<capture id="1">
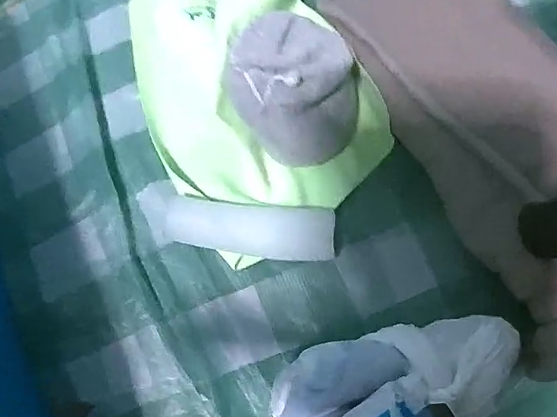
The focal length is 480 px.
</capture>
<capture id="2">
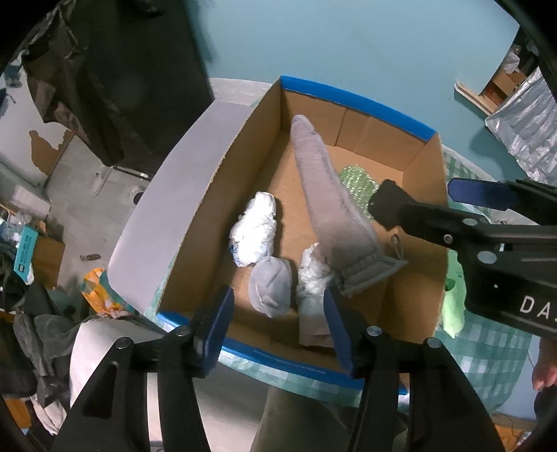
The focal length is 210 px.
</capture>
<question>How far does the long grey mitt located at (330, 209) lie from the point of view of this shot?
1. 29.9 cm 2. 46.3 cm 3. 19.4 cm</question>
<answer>3. 19.4 cm</answer>
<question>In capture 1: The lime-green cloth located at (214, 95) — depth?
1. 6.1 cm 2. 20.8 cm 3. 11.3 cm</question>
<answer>2. 20.8 cm</answer>
